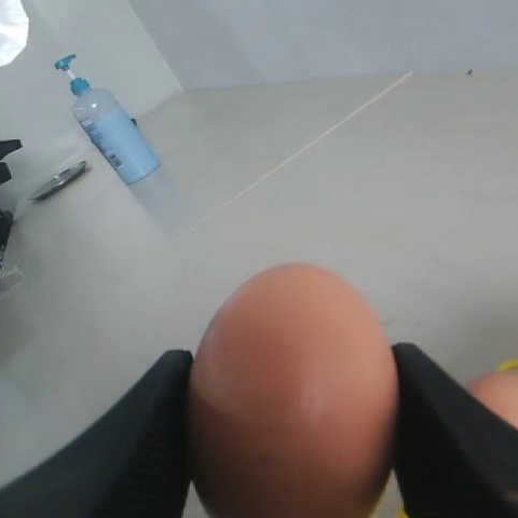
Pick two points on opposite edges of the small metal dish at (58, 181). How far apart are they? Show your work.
Physical size ≈ 19.2 cm
Edge pixels: (31, 199), (87, 162)
Apparent size = √((87 − 31)² + (199 − 162)²) = 67 px
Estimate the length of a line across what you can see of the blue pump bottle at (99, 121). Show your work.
Physical size ≈ 8.7 cm
Edge pixels: (85, 133), (119, 105)
Apparent size = √((119 − 85)² + (133 − 105)²) = 44 px
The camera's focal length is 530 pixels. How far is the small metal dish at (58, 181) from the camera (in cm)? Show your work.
Distance = focal length × physical size ÷ apparent size = 530 × 19.2 ÷ 67 = 151.9 cm
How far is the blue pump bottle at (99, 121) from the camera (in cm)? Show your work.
Distance = focal length × physical size ÷ apparent size = 530 × 8.7 ÷ 44 = 104.8 cm
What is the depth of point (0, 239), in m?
1.36
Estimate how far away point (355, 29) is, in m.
0.80
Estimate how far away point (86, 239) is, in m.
0.90
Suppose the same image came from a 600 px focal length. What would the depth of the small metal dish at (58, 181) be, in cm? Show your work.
Distance = focal length × physical size ÷ apparent size = 600 × 19.2 ÷ 67 = 171.9 cm
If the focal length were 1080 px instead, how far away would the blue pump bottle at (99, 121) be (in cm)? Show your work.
Distance = focal length × physical size ÷ apparent size = 1080 × 8.7 ÷ 44 = 213.5 cm
